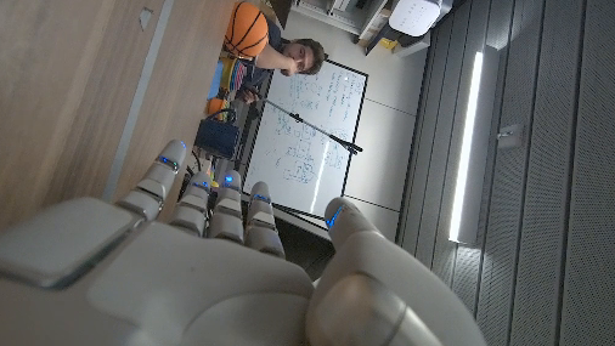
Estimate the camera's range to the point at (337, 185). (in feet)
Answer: About 7.1 feet.
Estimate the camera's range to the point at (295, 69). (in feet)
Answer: About 5.0 feet.
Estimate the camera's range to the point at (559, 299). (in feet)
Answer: About 4.2 feet.
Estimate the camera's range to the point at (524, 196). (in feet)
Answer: About 5.0 feet.
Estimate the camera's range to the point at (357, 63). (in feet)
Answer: About 8.6 feet.
